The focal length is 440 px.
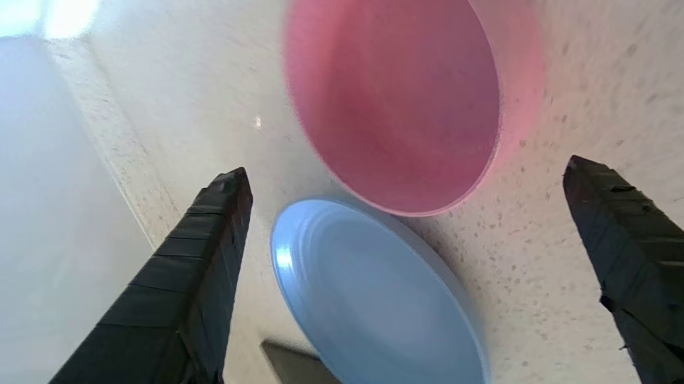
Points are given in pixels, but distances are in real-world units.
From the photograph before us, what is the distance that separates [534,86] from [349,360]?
0.29 m

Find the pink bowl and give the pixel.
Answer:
[402, 78]

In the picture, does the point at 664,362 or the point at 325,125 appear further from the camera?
the point at 325,125

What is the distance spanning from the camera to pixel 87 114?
0.54 meters

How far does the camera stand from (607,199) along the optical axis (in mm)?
99

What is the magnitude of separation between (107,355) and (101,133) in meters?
0.54

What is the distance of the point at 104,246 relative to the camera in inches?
21.65

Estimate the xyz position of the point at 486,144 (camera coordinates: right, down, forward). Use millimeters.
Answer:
(71, -23, 213)

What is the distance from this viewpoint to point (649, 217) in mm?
92

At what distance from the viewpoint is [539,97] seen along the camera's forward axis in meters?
0.19

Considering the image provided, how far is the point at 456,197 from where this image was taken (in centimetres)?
18.0

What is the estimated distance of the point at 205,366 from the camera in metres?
0.08

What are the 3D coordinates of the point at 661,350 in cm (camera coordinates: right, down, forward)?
(6.0, 3.0, 7.7)

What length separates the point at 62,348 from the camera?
531 millimetres

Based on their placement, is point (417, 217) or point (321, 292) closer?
point (417, 217)

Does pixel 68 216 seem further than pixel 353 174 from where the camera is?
Yes

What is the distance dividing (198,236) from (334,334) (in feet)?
1.04

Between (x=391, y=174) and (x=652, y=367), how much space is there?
0.538 feet
